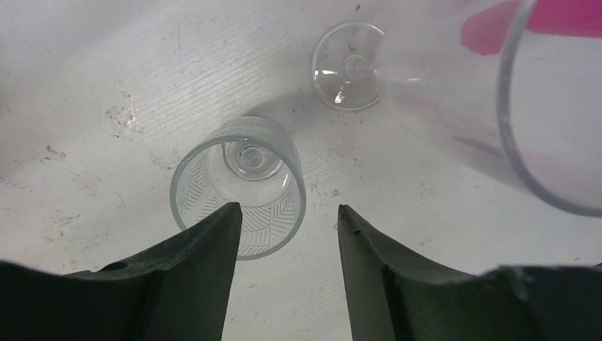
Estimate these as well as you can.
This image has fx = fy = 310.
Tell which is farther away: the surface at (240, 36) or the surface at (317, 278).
The surface at (317, 278).
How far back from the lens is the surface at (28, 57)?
8.9 in.
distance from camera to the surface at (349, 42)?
9.3 in.
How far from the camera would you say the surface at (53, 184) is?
10.1 in.
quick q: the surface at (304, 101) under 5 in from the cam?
No.
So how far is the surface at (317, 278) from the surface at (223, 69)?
8.3 in.
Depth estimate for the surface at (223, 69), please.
9.3 in.
